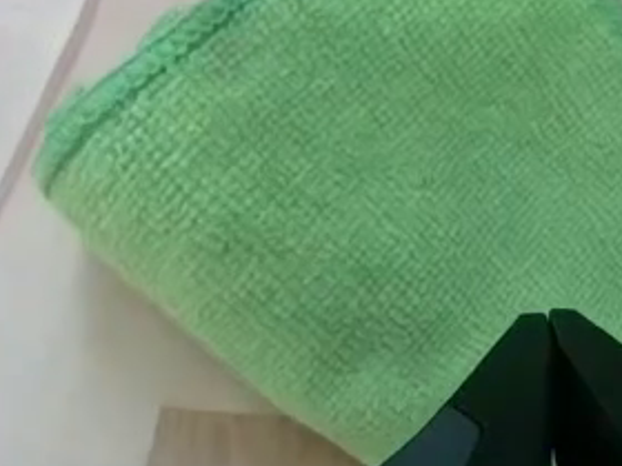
> how far away is point (x=376, y=358) from the camera in this shot
[centimeters]
12.6 centimeters
> how far away is point (x=236, y=413) from the camera in this shot
[centimeters]
15.1 centimeters
> how far away is point (x=600, y=402) from the camera in this shot
[centimeters]
7.0 centimeters
> how far away is point (x=352, y=89) from the camera in this shot
[centimeters]
12.3 centimeters
> how far away is point (x=123, y=85) from the camera in this shot
[centimeters]
11.7 centimeters
> how far away is point (x=263, y=214) from the camera in this shot
[centimeters]
12.2 centimeters
> How far is point (x=509, y=409) from where the picture was taken? [centimeters]
6.9 centimeters
> What is the true 3D distance from point (x=263, y=214) to point (x=376, y=358)? [centimeters]
3.1 centimeters
